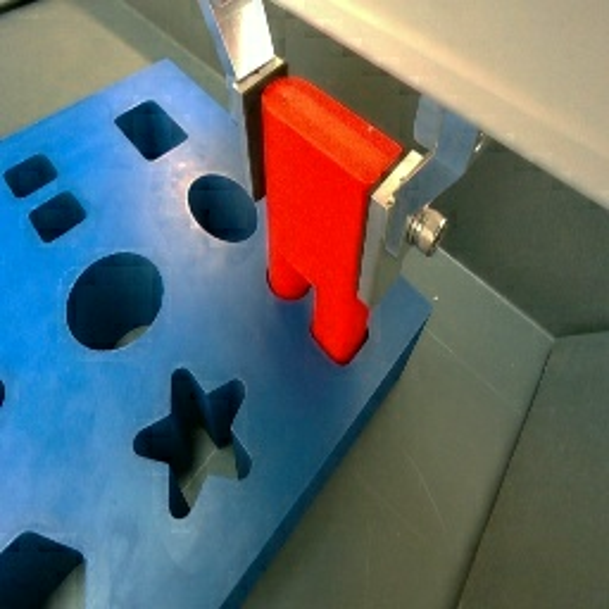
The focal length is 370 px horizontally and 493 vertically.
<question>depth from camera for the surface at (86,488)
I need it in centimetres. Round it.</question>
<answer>The surface at (86,488) appears at a camera distance of 13 centimetres.</answer>
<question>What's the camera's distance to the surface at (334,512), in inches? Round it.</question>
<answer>From the viewpoint of this photo, the surface at (334,512) is 7 inches away.</answer>
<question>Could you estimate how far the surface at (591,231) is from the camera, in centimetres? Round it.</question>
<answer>The surface at (591,231) is at a depth of 21 centimetres.</answer>
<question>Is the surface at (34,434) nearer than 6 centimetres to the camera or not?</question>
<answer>nope</answer>
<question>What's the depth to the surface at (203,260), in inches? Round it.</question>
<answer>Relative to the camera, the surface at (203,260) sits at a depth of 7 inches.</answer>
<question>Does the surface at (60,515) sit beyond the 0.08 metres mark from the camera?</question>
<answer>yep</answer>
